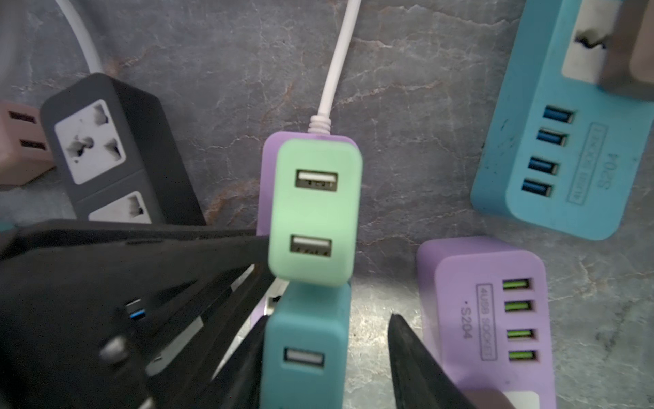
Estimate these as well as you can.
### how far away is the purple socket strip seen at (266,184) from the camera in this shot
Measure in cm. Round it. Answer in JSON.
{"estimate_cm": 11}

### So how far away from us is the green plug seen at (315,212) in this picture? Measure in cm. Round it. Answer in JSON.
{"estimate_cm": 7}

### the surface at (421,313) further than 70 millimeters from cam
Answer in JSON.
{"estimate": true}

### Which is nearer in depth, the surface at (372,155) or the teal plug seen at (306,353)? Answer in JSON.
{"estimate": "teal plug seen at (306,353)"}

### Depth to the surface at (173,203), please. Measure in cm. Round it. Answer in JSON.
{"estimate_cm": 13}

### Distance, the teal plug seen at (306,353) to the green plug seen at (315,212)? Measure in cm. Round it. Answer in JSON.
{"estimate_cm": 4}

